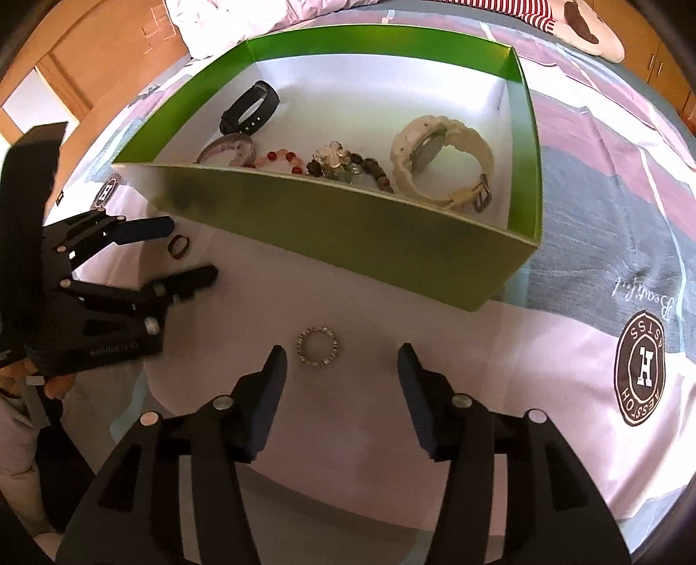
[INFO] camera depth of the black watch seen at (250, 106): 226 millimeters
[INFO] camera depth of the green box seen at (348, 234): 108 millimeters
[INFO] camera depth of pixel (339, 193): 82 millimeters
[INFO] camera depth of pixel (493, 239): 69 millimeters
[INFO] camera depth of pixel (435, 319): 129 millimeters
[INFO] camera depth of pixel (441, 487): 97 millimeters
